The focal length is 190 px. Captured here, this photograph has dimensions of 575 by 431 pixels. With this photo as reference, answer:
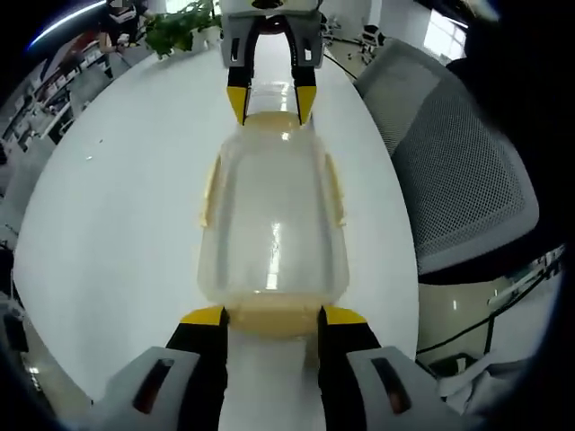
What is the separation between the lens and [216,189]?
196 millimetres

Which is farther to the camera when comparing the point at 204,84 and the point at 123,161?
the point at 204,84

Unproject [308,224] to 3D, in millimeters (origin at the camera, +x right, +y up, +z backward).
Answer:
(25, -6, -178)

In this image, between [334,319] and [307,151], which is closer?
[334,319]

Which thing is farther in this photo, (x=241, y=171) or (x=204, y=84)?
(x=204, y=84)

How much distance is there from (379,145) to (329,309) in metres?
0.251

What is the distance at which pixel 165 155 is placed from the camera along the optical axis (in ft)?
0.785

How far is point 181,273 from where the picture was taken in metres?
0.169

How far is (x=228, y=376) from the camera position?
12.6cm

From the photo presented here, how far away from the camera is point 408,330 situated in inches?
5.48

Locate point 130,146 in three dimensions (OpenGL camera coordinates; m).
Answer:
(-0.287, 0.136, -0.258)

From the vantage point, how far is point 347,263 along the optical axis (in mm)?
172

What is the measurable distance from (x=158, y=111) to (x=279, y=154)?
323mm

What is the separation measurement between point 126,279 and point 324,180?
261mm

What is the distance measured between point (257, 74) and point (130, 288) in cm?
48.5

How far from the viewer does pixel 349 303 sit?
156 mm

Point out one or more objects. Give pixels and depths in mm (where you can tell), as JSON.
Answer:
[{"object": "long-side latches", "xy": [337, 189], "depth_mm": 197}, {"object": "white tabletop", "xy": [117, 225]}, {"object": "grey mesh chair", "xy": [457, 171]}, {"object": "container", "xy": [272, 225], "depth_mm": 176}]

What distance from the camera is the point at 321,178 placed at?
0.203m
